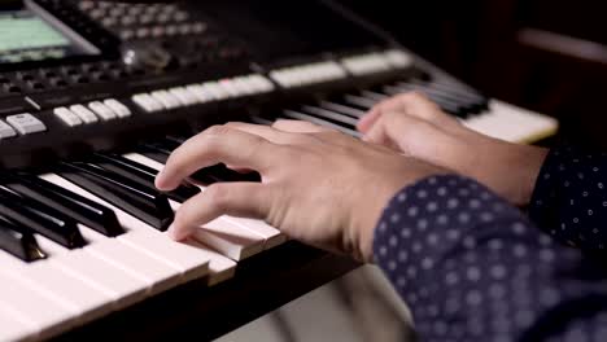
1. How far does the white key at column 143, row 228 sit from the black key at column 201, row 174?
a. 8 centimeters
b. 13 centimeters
a
